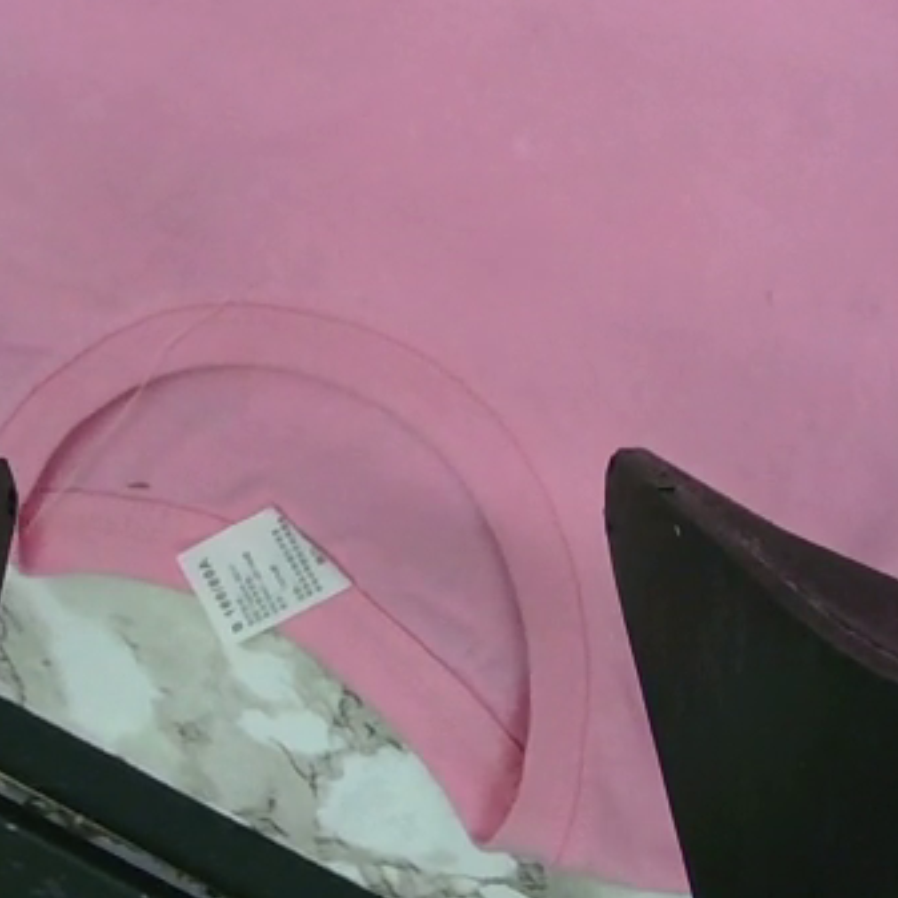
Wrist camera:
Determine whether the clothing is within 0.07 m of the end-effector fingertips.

No.

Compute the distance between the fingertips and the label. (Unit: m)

0.158 m.

